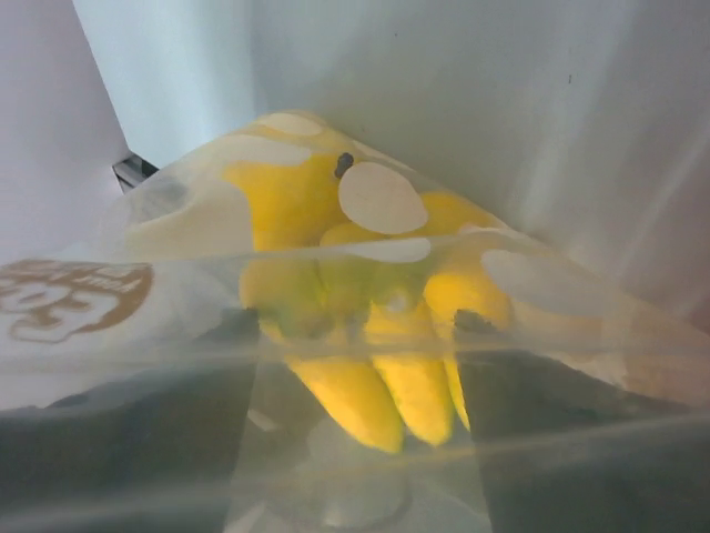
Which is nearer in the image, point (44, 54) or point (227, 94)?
point (227, 94)

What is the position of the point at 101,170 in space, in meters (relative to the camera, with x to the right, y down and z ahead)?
(-0.269, -0.100, 0.461)

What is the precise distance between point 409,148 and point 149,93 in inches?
9.29

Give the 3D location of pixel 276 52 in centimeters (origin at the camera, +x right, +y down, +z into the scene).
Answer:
(-4.1, -10.9, 22.6)

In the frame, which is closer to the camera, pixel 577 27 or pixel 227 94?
pixel 577 27

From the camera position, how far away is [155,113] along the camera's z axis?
0.343 metres

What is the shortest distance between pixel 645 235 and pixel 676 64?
2.25 inches

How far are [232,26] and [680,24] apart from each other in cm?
20.4

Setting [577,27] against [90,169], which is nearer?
[577,27]

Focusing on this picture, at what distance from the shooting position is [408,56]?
17.9 centimetres

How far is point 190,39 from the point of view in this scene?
26.4 centimetres

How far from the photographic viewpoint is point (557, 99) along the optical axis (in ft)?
0.497

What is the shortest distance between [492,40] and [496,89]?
1.7 cm

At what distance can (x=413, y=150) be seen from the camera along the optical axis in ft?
0.664

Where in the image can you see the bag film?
[377,200]

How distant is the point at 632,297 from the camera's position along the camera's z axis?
0.561 feet

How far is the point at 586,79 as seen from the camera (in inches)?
5.63

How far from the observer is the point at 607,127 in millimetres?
146
